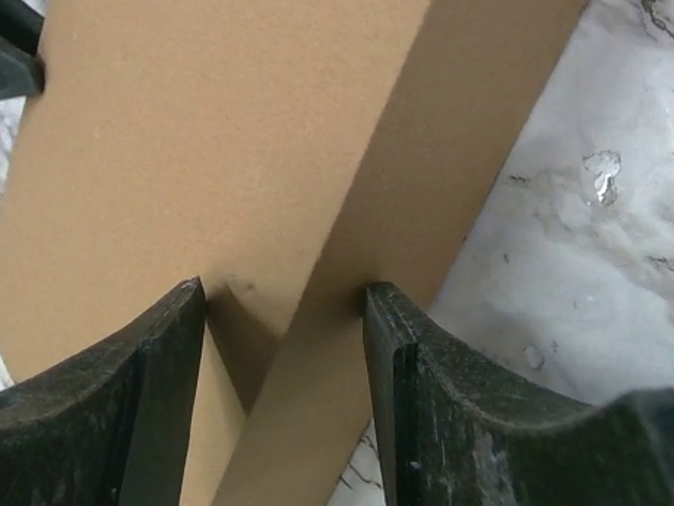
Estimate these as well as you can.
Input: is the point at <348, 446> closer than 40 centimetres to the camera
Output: yes
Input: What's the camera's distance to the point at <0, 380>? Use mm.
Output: Around 413 millimetres.
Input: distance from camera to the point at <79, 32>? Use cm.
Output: It's roughly 20.5 centimetres from the lens.
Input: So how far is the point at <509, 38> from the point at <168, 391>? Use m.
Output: Somewhere around 0.109 metres.
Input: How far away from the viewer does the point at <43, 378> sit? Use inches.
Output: It's 3.3 inches away.
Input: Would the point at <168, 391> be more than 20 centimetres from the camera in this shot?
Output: no
